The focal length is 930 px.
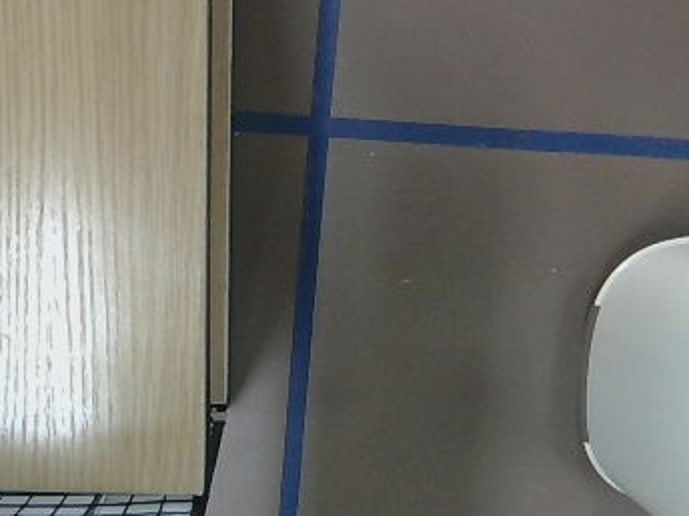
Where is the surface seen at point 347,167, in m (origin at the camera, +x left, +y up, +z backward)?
(-0.001, 0.045, -0.476)

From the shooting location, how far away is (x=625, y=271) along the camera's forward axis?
483mm

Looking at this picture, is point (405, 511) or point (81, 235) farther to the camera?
point (405, 511)

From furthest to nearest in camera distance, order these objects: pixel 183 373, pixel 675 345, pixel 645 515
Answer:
pixel 645 515, pixel 183 373, pixel 675 345

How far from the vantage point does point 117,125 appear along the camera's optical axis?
0.430 meters

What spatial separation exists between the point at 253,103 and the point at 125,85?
67 millimetres

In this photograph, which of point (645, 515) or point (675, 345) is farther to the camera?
point (645, 515)

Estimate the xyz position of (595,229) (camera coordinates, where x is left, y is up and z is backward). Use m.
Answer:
(-0.126, 0.014, -0.488)

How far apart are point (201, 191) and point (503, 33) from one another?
0.561 ft

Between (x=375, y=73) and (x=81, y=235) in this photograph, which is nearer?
(x=81, y=235)

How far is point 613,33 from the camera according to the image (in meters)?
0.489

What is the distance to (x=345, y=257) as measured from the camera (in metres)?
0.476

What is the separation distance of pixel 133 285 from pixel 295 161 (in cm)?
10.5

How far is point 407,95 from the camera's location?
0.479 metres

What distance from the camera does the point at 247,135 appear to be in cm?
46.8

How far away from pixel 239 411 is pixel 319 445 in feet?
0.150

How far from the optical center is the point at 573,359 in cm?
48.9

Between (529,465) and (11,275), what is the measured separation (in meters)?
0.278

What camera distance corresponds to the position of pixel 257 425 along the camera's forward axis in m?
0.472

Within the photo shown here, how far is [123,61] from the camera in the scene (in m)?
0.430

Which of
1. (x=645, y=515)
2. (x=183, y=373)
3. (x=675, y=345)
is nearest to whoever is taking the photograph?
(x=675, y=345)

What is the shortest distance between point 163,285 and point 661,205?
0.833 feet

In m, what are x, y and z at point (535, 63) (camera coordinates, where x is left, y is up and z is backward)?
(-0.094, 0.096, -0.485)
